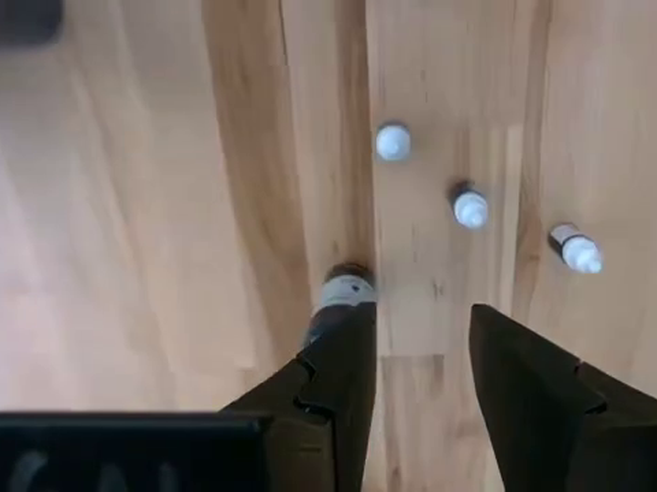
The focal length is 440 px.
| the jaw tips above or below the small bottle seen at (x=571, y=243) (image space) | Below. |
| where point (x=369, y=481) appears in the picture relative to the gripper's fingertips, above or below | Below. |
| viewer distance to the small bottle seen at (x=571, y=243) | 25.2 centimetres. |
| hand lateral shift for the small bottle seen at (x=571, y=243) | 9.2 centimetres to the right. |
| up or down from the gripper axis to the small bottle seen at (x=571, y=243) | Down. |
